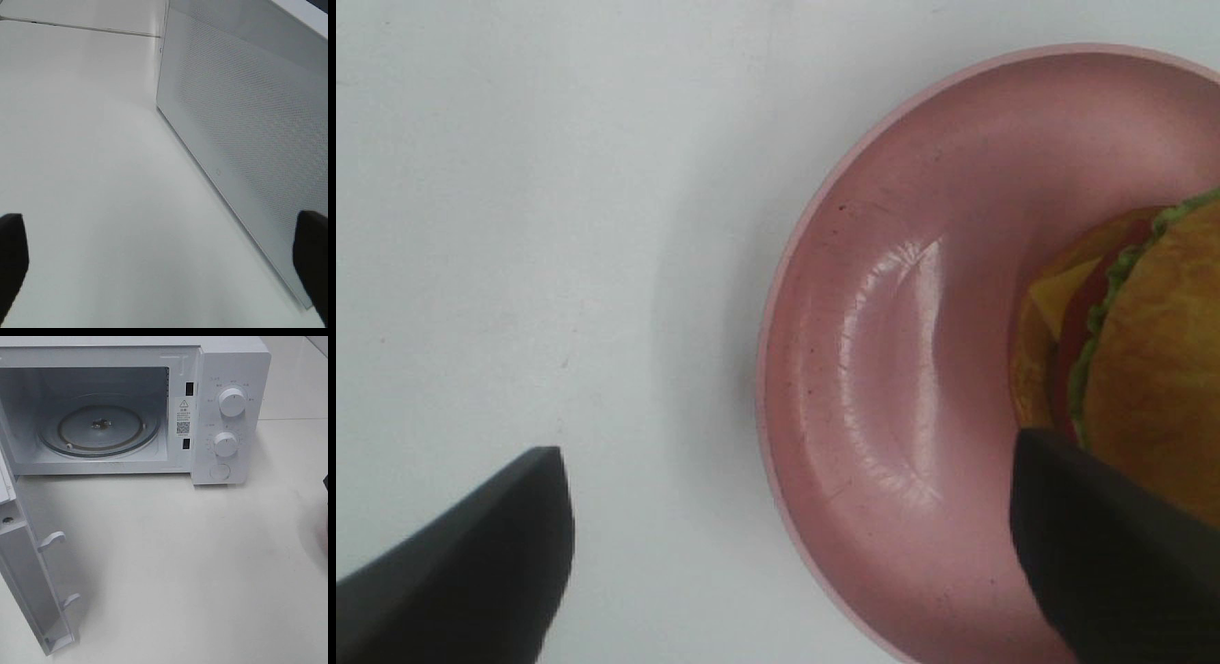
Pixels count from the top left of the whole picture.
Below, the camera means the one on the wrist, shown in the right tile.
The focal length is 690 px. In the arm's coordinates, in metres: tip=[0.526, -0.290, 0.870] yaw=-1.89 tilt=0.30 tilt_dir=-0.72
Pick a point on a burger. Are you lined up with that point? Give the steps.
Burger: at (1159, 347)
Going straight down, the gripper lands at: (729, 365)
Gap right in the picture ≈ 0.096 m
Gap up in the picture ≈ 0.017 m
Picture right, in the arm's axes = (cos(yaw), sin(yaw)) = (cos(-1.89), sin(-1.89)) = (-0.314, -0.949)
Picture up, in the arm's axes = (-sin(yaw), cos(yaw)) = (0.949, -0.314)
Move = gap right × picture right + gap up × picture up = 0.096 × (-0.314, -0.949) + 0.017 × (0.949, -0.314) = (-0.014, -0.096) m
Target = tip + move = (0.526, -0.290) + (-0.014, -0.096) = (0.512, -0.386) m
Length of the move = √((-0.014)² + (-0.096)²) = 0.097 m
Lined up (within 0.02 m)? 0.097 ≥ 0.02, so no
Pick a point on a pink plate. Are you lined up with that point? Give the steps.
Pink plate: at (889, 360)
Going straight down, the gripper lands at: (729, 365)
Gap right in the picture ≈ 0.055 m
Gap up in the picture ≈ 0.001 m
Picture right, in the arm's axes = (cos(yaw), sin(yaw)) = (cos(-1.89), sin(-1.89)) = (-0.314, -0.949)
Picture up, in the arm's axes = (-sin(yaw), cos(yaw)) = (0.949, -0.314)
Move = gap right × picture right + gap up × picture up = 0.055 × (-0.314, -0.949) + 0.001 × (0.949, -0.314) = (-0.016, -0.053) m
Target = tip + move = (0.526, -0.290) + (-0.016, -0.053) = (0.510, -0.343) m
Length of the move = √((-0.016)² + (-0.053)²) = 0.055 m
Lined up (within 0.02 m)? 0.055 ≥ 0.02, so no
